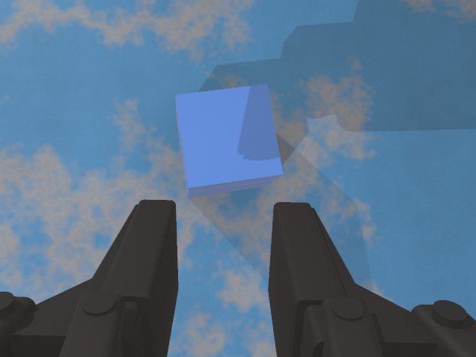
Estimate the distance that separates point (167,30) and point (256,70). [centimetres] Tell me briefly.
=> 5.2 centimetres or so.
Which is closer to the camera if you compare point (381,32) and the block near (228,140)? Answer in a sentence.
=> The nearer one is the block near (228,140).
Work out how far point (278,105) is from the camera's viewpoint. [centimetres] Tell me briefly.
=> About 23.2 centimetres from the camera.
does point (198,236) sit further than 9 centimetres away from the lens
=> yes
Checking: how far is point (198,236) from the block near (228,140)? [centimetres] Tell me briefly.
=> About 5.8 centimetres apart.
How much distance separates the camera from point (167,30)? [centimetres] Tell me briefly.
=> Approximately 23.1 centimetres.
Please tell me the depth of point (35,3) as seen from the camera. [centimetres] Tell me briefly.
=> Roughly 22.4 centimetres.
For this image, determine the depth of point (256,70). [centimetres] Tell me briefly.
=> Roughly 23.4 centimetres.
